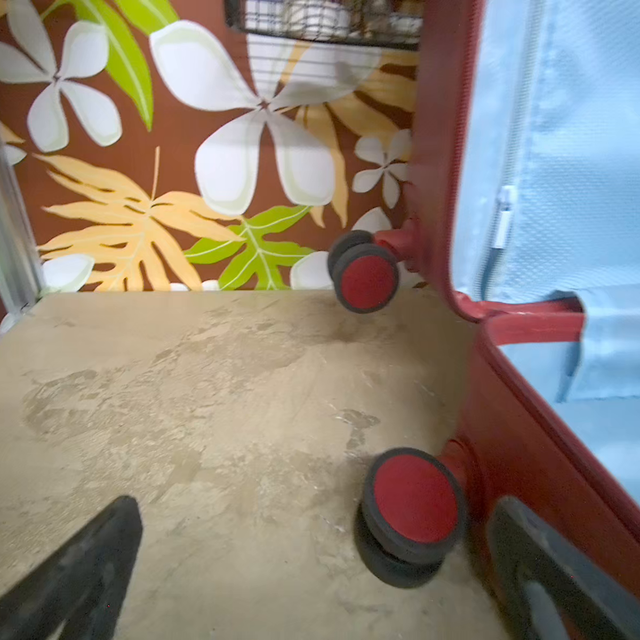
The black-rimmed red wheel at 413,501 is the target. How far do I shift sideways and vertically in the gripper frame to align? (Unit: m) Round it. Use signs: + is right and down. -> 0.05, 0.08
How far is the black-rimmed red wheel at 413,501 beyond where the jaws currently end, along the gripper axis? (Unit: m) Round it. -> 0.07
